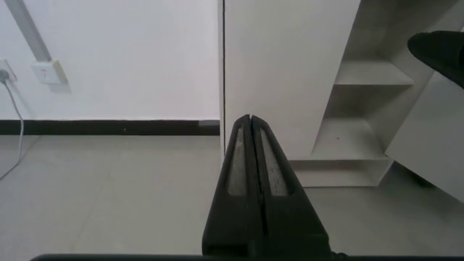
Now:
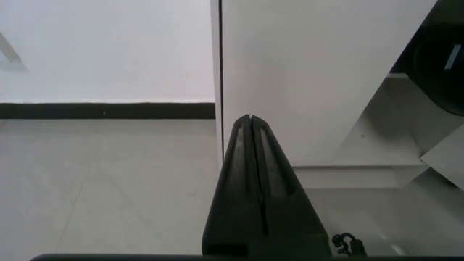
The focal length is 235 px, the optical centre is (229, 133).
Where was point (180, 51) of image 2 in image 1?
[191, 76]
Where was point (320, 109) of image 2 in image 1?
[295, 104]
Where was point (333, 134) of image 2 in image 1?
[307, 127]
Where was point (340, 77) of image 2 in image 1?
[304, 79]
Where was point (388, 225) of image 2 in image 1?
[367, 215]
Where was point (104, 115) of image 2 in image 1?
[124, 131]
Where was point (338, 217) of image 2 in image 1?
[324, 209]
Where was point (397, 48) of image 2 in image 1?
[337, 57]
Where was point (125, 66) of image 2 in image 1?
[147, 88]
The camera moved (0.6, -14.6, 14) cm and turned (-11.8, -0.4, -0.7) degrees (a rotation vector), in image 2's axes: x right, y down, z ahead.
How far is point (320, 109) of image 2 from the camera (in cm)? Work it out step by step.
Same point in image 1: (295, 104)
Lens distortion: small
With the camera's turn undone = (295, 104) rotated by (11.8, 0.4, 0.7) degrees = (301, 54)
Parallax in y = 54 − 109 = -55 px
Pixels from centre = 54 − 133 = -79 px
Depth = (focal length × move down − pixels from centre × move ahead) ÷ parallax = (235 × (-14.6) − (-79) × 14) ÷ (-55) = (-3431 − (-1106)) ÷ (-55) = -2325 ÷ (-55) = 42.3 cm
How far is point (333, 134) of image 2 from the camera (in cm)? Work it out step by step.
Same point in image 1: (307, 127)
Lens distortion: small
With the camera's turn undone = (307, 127) rotated by (11.8, 0.4, 0.7) degrees = (311, 79)
Parallax in y = 79 − 134 = -55 px
Pixels from centre = 79 − 133 = -54 px
Depth = (focal length × move down − pixels from centre × move ahead) ÷ parallax = (235 × (-14.6) − (-54) × 14) ÷ (-55) = (-3431 − (-756)) ÷ (-55) = -2675 ÷ (-55) = 48.6 cm
